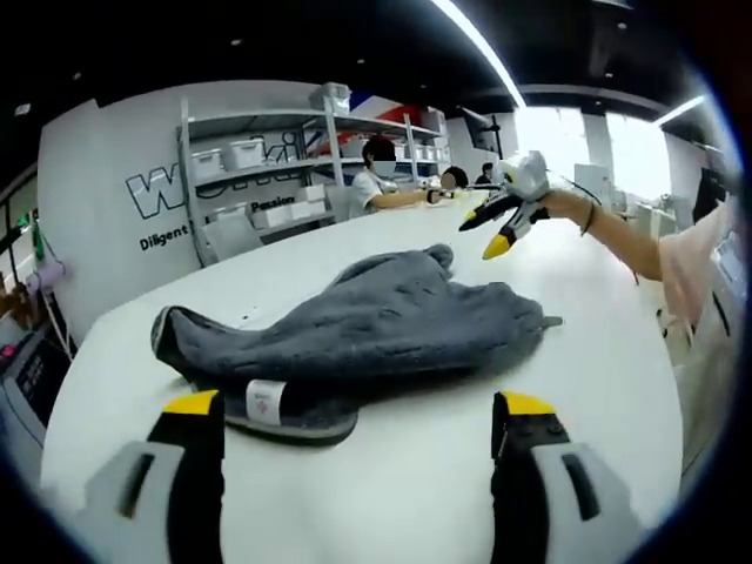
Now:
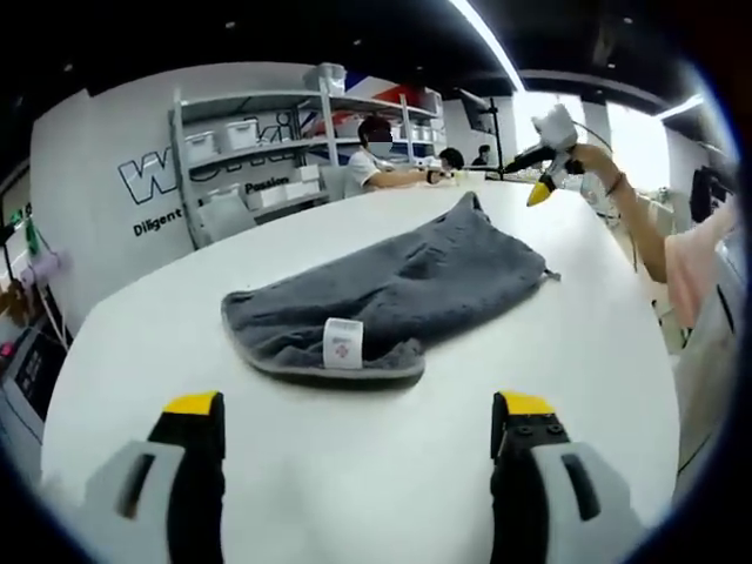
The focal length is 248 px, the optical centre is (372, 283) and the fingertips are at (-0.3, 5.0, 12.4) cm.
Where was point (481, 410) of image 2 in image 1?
[478, 430]
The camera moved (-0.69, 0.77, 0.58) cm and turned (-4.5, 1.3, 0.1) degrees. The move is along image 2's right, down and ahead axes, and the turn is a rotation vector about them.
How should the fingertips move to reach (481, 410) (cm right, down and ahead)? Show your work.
Match in image 1: (478, 430)
Lens distortion: too large to triangulate
Depth by eye ≈ 15.2 cm
Right of the camera ≈ 8.0 cm
Down from the camera ≈ 9.3 cm
Offset = (right, down, depth) - fingertips = (8.0, 9.3, 15.2) - (-0.3, 5.0, 12.4) = (8.3, 4.3, 2.8) cm
Between the fingers? no
